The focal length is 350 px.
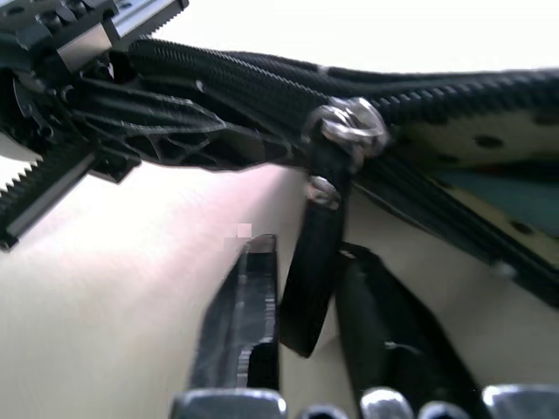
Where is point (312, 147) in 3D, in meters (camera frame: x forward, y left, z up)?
(0.070, -0.007, 0.013)

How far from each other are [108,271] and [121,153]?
74 millimetres

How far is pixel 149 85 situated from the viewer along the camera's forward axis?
9.1cm

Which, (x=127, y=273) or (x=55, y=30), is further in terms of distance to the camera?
(x=127, y=273)

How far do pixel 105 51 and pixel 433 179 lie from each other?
10.5 cm

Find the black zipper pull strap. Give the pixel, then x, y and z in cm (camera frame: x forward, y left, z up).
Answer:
(314, 253), at (7.5, -0.8, -1.0)

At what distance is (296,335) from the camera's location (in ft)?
0.268

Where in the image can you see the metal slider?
(348,127)

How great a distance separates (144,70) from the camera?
0.290 feet

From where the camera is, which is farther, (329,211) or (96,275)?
(96,275)

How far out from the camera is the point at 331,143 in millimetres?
68

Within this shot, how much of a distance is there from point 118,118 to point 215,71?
3.2 centimetres

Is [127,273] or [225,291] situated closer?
[225,291]

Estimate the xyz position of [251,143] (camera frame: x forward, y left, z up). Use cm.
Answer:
(8.5, 0.6, 1.6)

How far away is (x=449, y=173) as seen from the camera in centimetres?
7.0

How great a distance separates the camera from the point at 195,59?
0.082 m

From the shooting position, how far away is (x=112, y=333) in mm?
132

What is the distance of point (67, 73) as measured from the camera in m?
0.101
